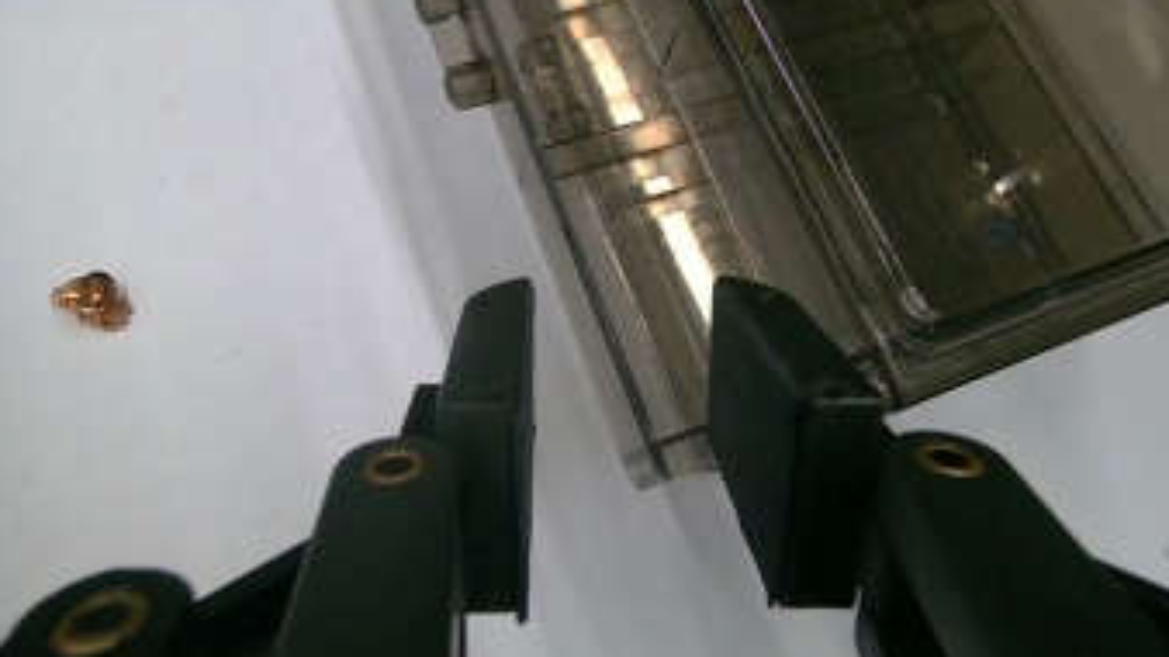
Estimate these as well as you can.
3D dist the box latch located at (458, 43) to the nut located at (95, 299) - 12.1 cm.
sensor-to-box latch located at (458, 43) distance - 18.3 cm.
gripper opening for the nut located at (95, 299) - 1.8 cm.
